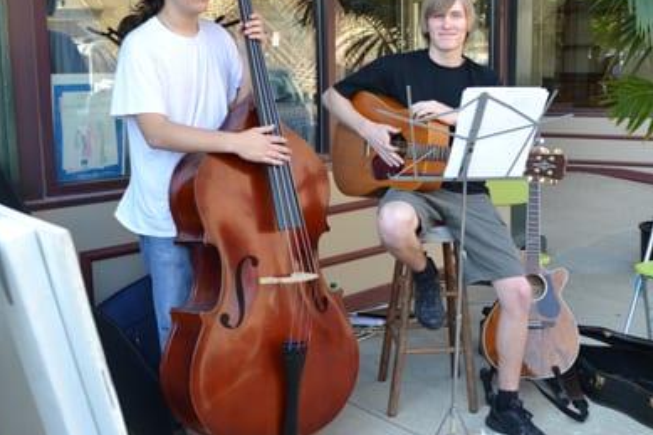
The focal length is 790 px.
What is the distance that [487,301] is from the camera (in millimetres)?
4274

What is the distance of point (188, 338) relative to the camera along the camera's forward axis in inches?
88.9

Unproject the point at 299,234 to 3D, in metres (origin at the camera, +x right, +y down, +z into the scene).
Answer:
(-0.08, 0.05, 2.35)

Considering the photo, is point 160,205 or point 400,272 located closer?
point 160,205

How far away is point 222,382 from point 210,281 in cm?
29

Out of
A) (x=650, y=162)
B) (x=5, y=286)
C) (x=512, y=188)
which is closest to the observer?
(x=5, y=286)

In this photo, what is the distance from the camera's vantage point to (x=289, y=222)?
2321 millimetres

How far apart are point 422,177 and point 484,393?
3.40 feet

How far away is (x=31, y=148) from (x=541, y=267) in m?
1.98

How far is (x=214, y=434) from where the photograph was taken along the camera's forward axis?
89.0 inches

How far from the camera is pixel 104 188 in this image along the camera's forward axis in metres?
3.10

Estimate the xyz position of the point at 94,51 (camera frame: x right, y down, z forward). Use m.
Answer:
(-0.94, -0.67, 3.22)

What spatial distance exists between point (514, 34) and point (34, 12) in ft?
9.46

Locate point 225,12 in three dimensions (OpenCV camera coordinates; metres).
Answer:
(-0.51, -1.04, 3.97)

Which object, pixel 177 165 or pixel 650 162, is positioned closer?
pixel 177 165

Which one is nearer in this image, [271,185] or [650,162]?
[271,185]

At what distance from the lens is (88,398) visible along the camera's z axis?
3.00 ft

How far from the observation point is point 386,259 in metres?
4.14

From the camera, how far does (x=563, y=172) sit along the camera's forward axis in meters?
2.69

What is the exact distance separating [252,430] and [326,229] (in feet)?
2.15

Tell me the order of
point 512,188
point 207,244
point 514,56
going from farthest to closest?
point 514,56 > point 512,188 > point 207,244

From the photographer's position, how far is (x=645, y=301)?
3.42m

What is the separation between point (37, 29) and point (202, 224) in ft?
3.59
